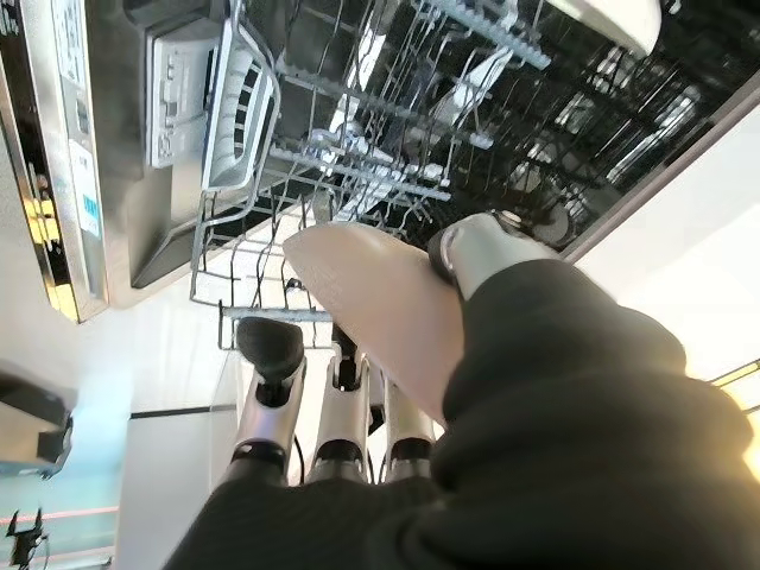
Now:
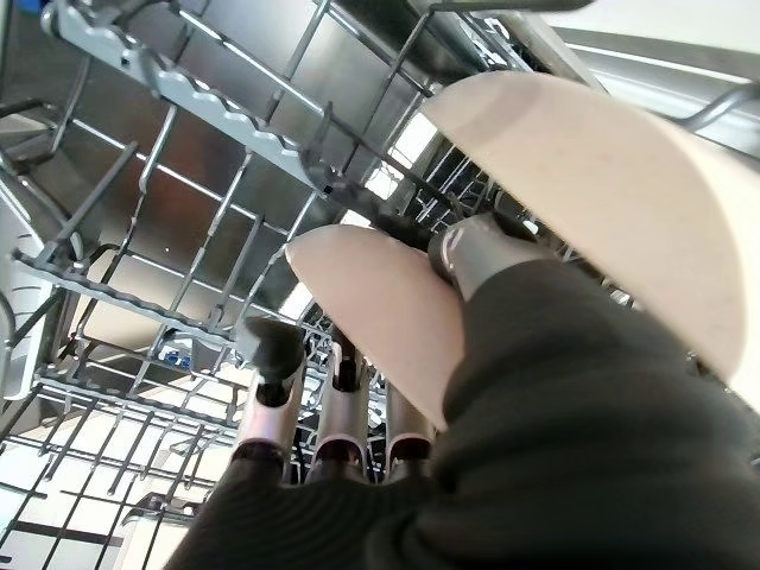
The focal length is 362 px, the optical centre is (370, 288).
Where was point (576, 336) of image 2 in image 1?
on the gripper
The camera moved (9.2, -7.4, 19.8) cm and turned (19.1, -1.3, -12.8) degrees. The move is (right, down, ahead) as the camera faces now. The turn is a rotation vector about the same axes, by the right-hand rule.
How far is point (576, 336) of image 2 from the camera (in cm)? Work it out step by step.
Match in image 1: it moves with the camera, so can't triangulate
Depth ≈ 5.5 cm
